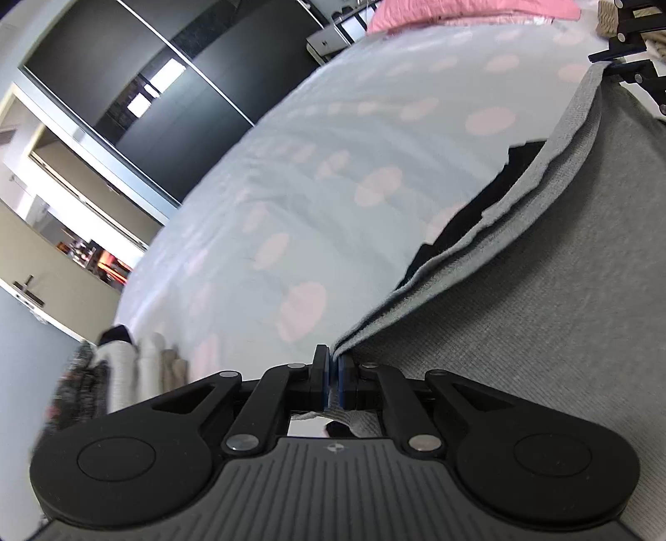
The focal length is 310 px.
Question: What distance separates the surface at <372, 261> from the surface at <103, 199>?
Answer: 147.4 in

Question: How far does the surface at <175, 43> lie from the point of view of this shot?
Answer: 56.9 in

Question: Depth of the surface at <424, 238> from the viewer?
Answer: 11.2 in

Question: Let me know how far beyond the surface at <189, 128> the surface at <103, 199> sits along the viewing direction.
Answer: 36.4 in

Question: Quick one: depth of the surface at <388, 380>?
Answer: 3.8 in

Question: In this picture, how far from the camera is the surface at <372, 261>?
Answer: 12.2 in

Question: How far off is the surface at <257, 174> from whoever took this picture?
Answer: 28.4 in

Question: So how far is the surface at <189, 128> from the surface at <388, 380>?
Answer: 90.0 in

